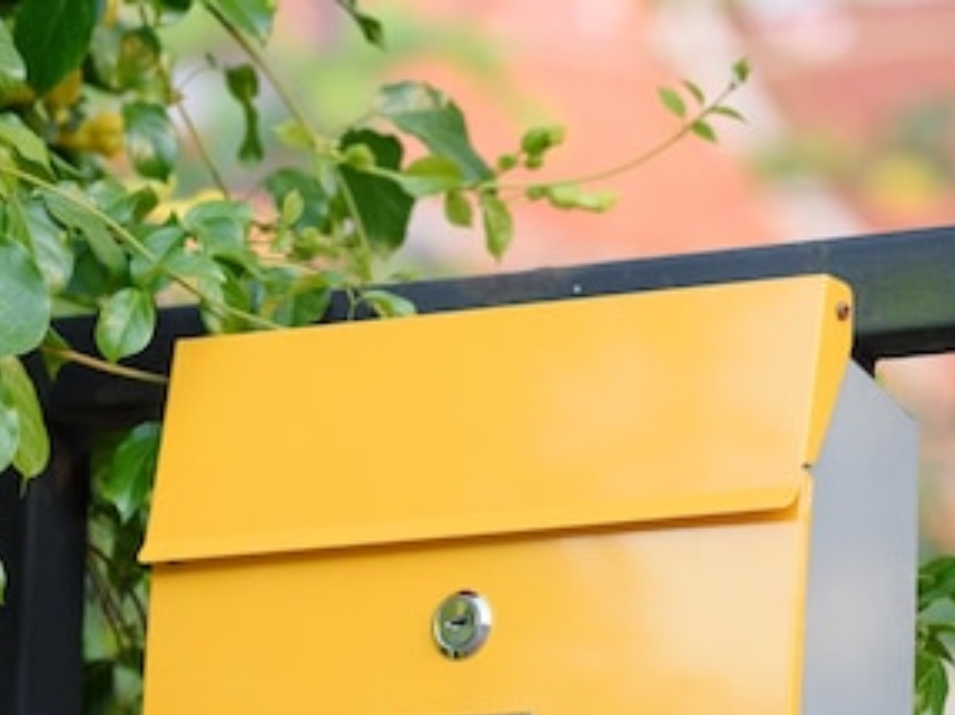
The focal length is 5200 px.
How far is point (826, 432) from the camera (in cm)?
159.0
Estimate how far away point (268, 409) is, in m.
1.668
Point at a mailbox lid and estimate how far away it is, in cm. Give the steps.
Location: (499, 419)
Opposite edges: (158, 472), (839, 379)
Size in pixels = √((839 − 158)² + (472 − 379)²) = 687 px
Real size ≈ 21.5 cm
Distance from the camera = focal length × real size / size in pixels = 5200 × 21.5 / 687 = 162.7 cm
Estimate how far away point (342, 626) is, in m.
1.624
